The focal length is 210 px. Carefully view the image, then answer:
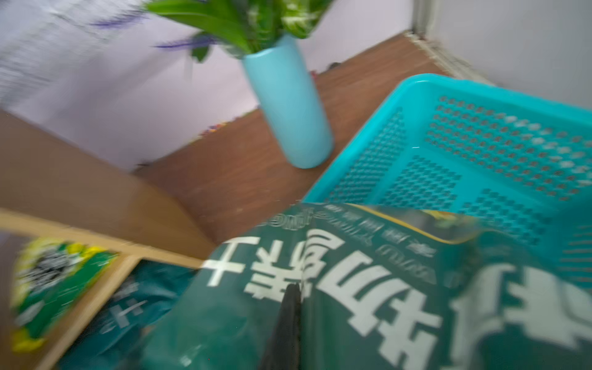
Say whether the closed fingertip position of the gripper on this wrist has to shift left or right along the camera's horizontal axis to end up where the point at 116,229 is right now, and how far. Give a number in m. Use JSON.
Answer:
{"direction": "left", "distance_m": 0.201}

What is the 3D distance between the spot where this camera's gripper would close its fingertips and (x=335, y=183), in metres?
0.17

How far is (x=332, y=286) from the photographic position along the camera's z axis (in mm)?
89

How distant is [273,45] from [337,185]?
16.7 centimetres

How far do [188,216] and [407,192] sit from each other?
418 mm

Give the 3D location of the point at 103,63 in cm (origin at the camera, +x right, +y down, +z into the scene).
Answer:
(-38.3, -21.6, 40.9)

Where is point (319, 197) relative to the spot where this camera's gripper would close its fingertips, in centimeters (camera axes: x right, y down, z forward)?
(2.2, -3.3, 14.2)

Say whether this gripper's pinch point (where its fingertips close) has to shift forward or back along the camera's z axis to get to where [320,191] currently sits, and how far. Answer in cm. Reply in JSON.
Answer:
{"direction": "forward", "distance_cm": 14.4}

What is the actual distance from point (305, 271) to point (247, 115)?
503 mm

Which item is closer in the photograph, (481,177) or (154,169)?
(481,177)

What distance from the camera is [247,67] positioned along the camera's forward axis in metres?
0.25

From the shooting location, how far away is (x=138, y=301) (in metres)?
0.28

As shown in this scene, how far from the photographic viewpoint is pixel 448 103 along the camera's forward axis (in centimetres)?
26.2

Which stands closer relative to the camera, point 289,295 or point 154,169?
point 289,295

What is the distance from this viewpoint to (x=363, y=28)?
48.1 cm

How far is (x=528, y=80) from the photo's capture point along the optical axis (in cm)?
33.9

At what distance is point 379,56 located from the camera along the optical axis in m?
0.49

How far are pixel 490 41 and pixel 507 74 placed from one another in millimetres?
63

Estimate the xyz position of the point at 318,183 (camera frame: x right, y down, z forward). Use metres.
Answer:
(0.027, 0.002, 0.242)

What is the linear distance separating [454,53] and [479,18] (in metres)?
0.07

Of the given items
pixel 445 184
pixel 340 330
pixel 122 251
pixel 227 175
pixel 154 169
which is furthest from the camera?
pixel 154 169

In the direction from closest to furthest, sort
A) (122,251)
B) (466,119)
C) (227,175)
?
(122,251) < (466,119) < (227,175)

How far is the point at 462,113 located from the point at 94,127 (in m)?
0.73

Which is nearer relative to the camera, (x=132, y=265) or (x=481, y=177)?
(x=132, y=265)

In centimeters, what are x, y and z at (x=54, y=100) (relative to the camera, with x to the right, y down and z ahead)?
(-50.4, -15.6, 43.1)

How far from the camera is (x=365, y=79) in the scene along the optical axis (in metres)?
0.47

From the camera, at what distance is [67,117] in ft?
1.51
